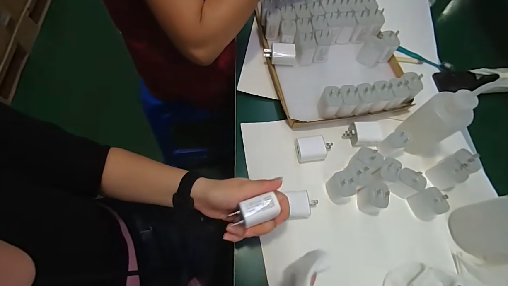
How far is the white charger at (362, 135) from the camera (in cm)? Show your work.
Edge pixels: (342, 135), (382, 133)
Real size: about 7.4 cm
Size in the image = sqrt((382 - 342)^2 + (135 - 133)^2) = 40 px
Focal length: about 260 px
Distance from the camera = focal length * real size / size in the image = 260 * 7.4 / 40 = 48.1 cm
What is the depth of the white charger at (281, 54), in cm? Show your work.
Edge pixels: (263, 54), (295, 54)
Real size: about 6.7 cm
Size in the image = 295 - 263 = 32 px
Distance from the camera = focal length * real size / size in the image = 260 * 6.7 / 32 = 54.4 cm
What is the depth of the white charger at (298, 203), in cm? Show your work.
Edge pixels: (283, 192), (317, 203)
Real size: about 5.8 cm
Size in the image = sqrt((317 - 283)^2 + (203 - 192)^2) = 36 px
Distance from the camera = focal length * real size / size in the image = 260 * 5.8 / 36 = 41.9 cm
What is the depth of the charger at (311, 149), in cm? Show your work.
Edge pixels: (295, 150), (332, 145)
Real size: about 6.7 cm
Size in the image = sqrt((332 - 295)^2 + (150 - 145)^2) = 37 px
Distance from the camera = focal length * real size / size in the image = 260 * 6.7 / 37 = 47.1 cm
